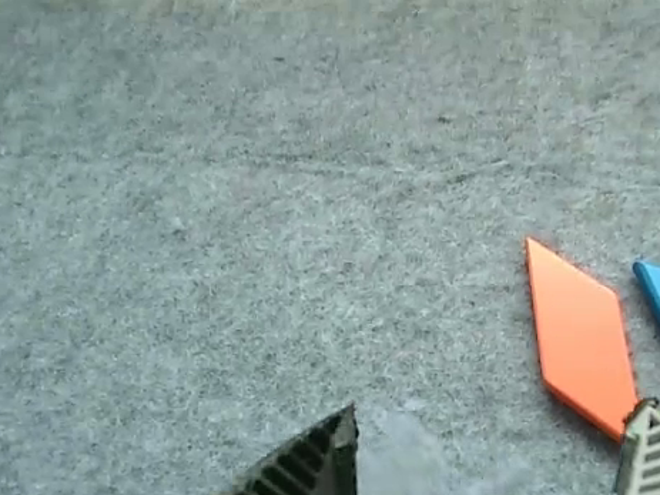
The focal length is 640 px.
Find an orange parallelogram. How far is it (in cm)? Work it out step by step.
Location: (583, 351)
Edge pixels: (538, 345), (624, 330)
Apparent size = √((624 − 538)² + (345 − 330)²) = 87 px
Real size ≈ 2.5 cm
Distance from the camera = focal length × real size ÷ apparent size = 640 × 2.5 ÷ 87 = 18.4 cm
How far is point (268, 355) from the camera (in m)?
0.222
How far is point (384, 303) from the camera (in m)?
0.219
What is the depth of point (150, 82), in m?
0.281
